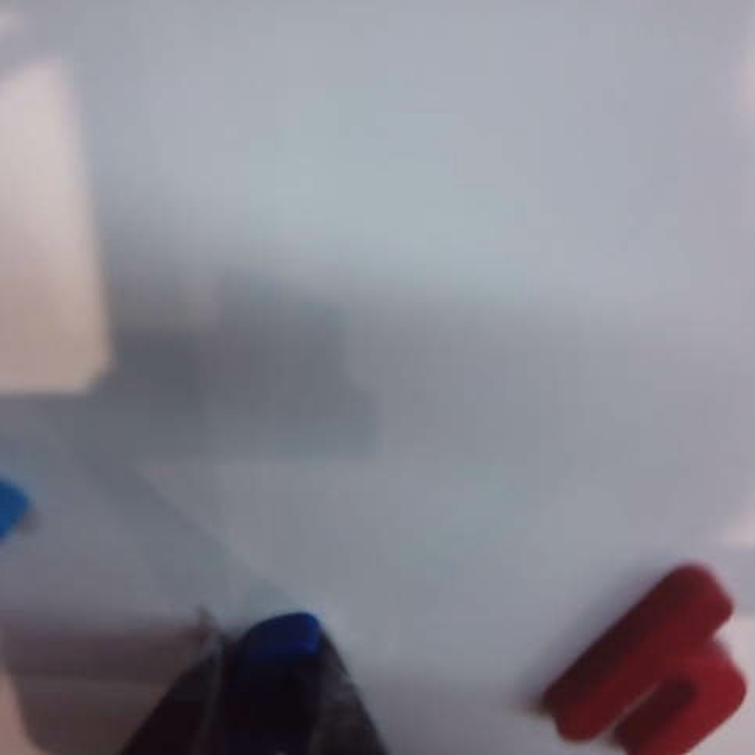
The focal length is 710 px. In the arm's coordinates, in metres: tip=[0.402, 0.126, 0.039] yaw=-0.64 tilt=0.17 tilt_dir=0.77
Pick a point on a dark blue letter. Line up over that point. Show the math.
Dark blue letter: at (280, 637)
Spot straight below the gripper: (267, 653)
Offset right in the picture: about 0.002 m
Offset up in the picture: about 0.004 m
Picture right, in the arm's axes = (cos(yaw), sin(yaw)) = (cos(-0.64), sin(-0.64)) = (0.802, -0.597)
Picture up, in the arm's axes = (-sin(yaw), cos(yaw)) = (0.597, 0.802)
Move = offset right * picture right + offset up * picture up = 0.002 * (0.802, -0.597) + 0.004 * (0.597, 0.802) = (0.004, 0.002) m
Target = tip + move = (0.402, 0.126) + (0.004, 0.002) = (0.406, 0.128) m
Length of the move = sqrt(0.004^2 + 0.002^2) = 0.004 m
Lined up to begin with (within 0.02 m)? 0.004 < 0.02, so yes
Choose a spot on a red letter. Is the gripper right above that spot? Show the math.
Red letter: at (648, 669)
Spot straight below the gripper: (267, 653)
Offset right in the picture: about 0.051 m
Offset up in the picture: about -0.001 m
Picture right, in the arm's axes = (cos(yaw), sin(yaw)) = (cos(-0.64), sin(-0.64)) = (0.802, -0.597)
Picture up, in the arm's axes = (-sin(yaw), cos(yaw)) = (0.597, 0.802)
Move = offset right * picture right + offset up * picture up = 0.051 * (0.802, -0.597) + (-0.001) * (0.597, 0.802) = (0.040, -0.031) m
Target = tip + move = (0.402, 0.126) + (0.040, -0.031) = (0.442, 0.095) m
Length of the move = sqrt(0.040^2 + (-0.031)^2) = 0.051 m
Lined up (within 0.02 m)? 0.051 >= 0.02, so no
